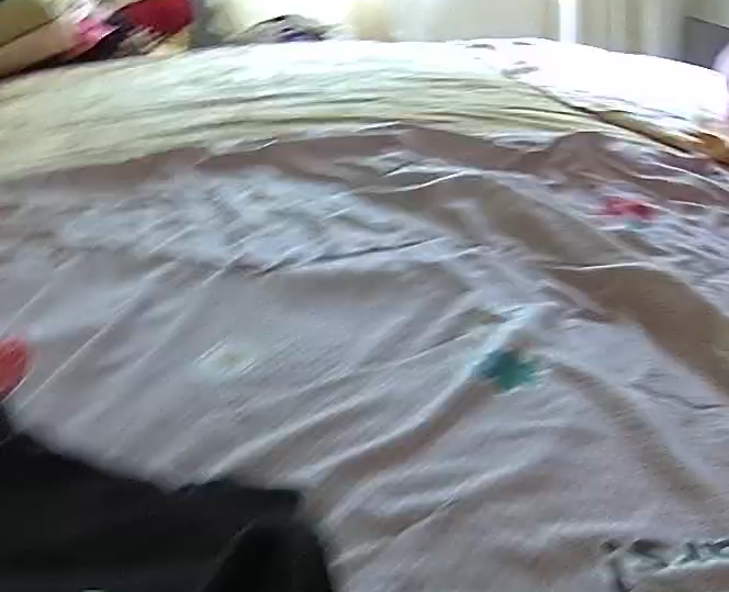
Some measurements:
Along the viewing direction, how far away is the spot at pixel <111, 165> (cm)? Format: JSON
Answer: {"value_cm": 62.4}
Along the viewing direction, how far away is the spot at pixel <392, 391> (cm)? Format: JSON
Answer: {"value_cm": 32.1}
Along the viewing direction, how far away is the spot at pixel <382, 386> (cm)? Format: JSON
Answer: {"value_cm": 32.5}
